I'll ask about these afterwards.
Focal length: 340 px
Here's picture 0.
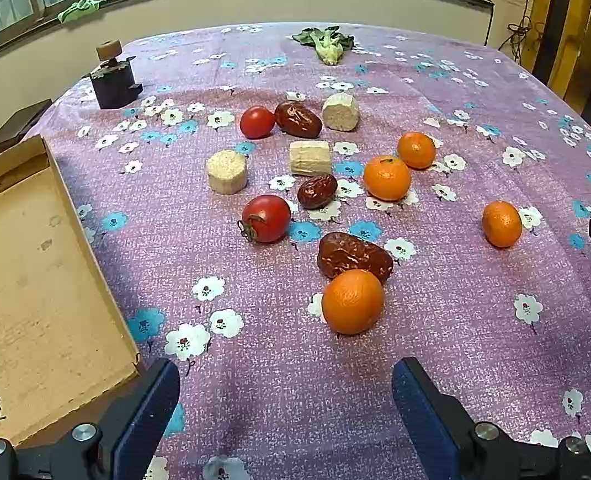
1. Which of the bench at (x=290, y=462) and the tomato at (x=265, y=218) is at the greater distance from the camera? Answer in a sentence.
Comparing the tomato at (x=265, y=218) and the bench at (x=290, y=462), the more distant object is the tomato.
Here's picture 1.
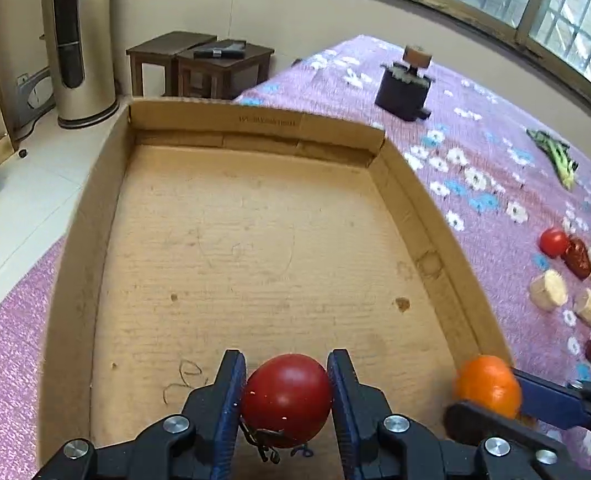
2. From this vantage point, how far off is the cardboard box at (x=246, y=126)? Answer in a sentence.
The cardboard box at (x=246, y=126) lies at roughly 24.2 cm from the camera.
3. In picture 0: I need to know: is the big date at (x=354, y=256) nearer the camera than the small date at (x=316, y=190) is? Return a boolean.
true
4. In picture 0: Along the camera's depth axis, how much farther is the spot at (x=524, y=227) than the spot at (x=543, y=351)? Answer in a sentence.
Relative to the spot at (x=543, y=351), the spot at (x=524, y=227) is further back by 6.0 cm.
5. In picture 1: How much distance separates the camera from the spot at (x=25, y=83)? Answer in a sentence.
The distance from the camera to the spot at (x=25, y=83) is 130.6 cm.
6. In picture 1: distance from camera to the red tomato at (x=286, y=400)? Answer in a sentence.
Looking through the camera, the red tomato at (x=286, y=400) is about 9.3 cm away.
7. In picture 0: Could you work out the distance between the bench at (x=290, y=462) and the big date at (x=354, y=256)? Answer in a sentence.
distance from the bench at (x=290, y=462) to the big date at (x=354, y=256) is roughly 11.0 cm
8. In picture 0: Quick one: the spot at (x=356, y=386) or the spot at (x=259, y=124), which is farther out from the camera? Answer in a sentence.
Out of the spot at (x=259, y=124) and the spot at (x=356, y=386), the one further from the camera is the spot at (x=259, y=124).
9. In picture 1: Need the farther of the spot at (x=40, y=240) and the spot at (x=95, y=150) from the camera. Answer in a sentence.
As for the spot at (x=40, y=240) and the spot at (x=95, y=150), the farther away is the spot at (x=95, y=150).
